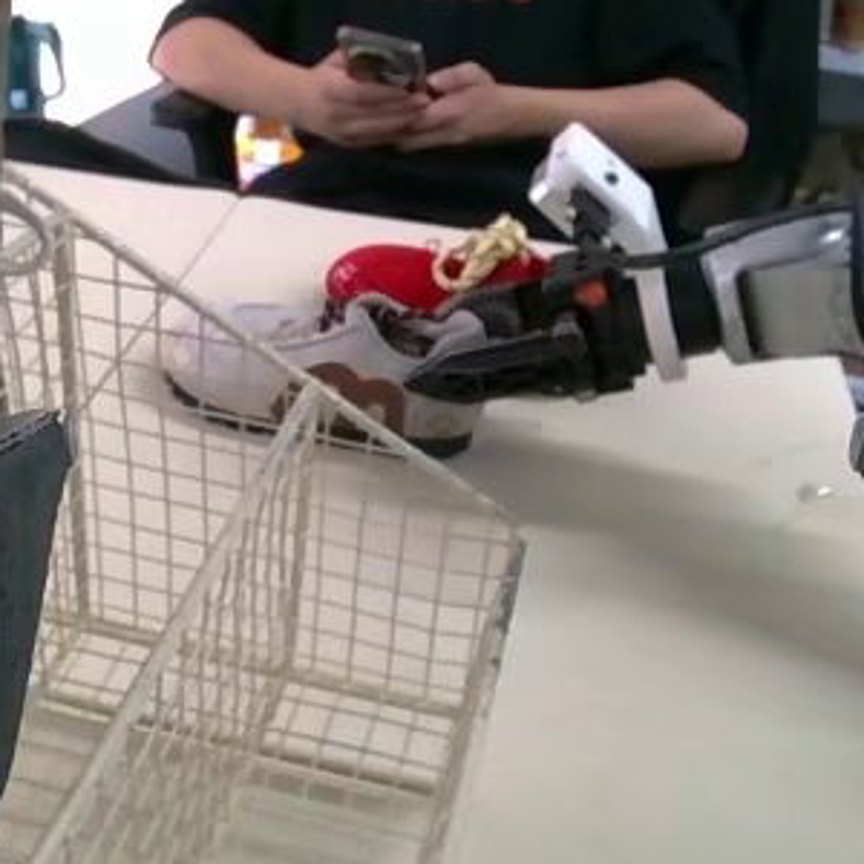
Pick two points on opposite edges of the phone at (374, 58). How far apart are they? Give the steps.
Physical size ~ 7.5 cm
Opposite edges: (342, 51), (423, 69)
Size in pixels = sqrt((423 - 342)**2 + (69 - 51)**2) = 83 px
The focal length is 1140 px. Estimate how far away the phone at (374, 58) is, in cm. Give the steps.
Distance from the camera = focal length * physical size / size in pixels = 1140 * 7.5 / 83 = 103.0 cm
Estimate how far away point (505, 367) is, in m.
0.502
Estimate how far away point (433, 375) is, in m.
0.512
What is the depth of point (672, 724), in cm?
41.1
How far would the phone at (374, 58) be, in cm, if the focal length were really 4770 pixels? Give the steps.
Distance from the camera = focal length * physical size / size in pixels = 4770 * 7.5 / 83 = 431.0 cm
